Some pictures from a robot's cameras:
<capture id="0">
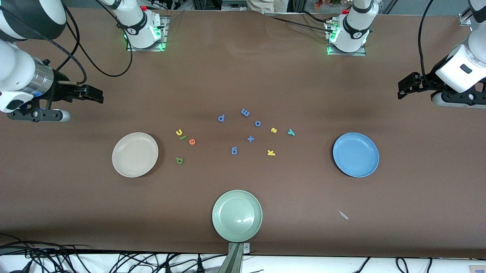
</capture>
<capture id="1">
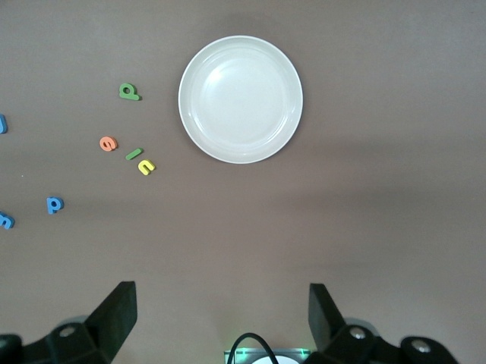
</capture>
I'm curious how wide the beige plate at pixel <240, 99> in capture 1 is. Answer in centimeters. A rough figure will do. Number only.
20

